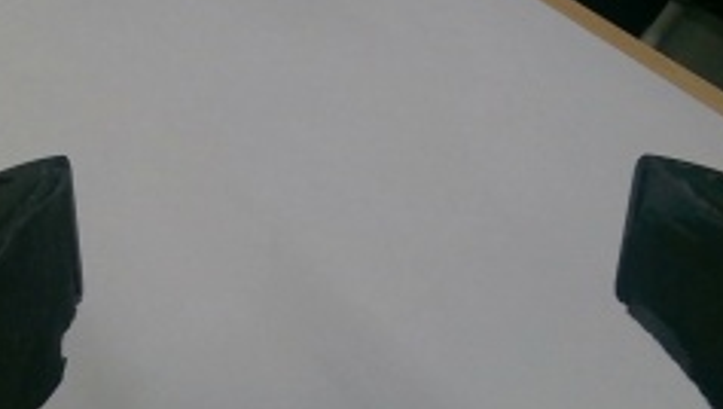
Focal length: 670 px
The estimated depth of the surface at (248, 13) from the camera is 11.9in.
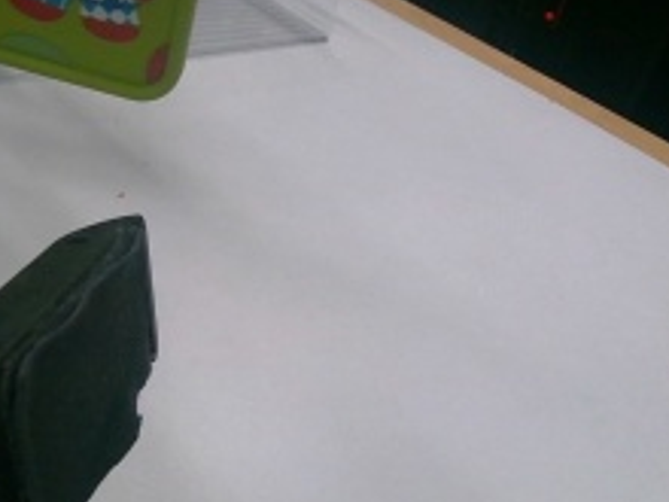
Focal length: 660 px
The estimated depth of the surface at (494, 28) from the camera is 64.8in.
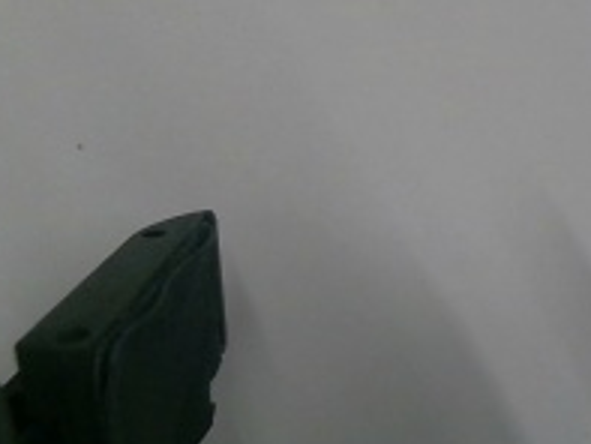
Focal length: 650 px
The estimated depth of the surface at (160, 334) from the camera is 2.9in.
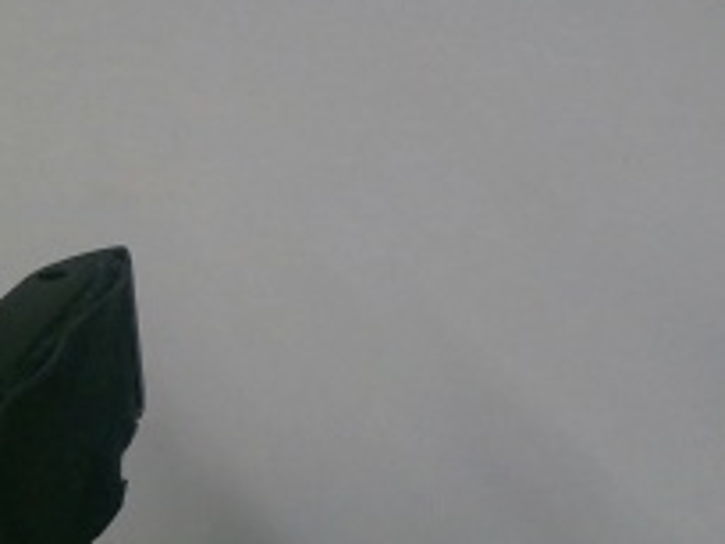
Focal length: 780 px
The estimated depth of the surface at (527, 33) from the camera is 11.5in.
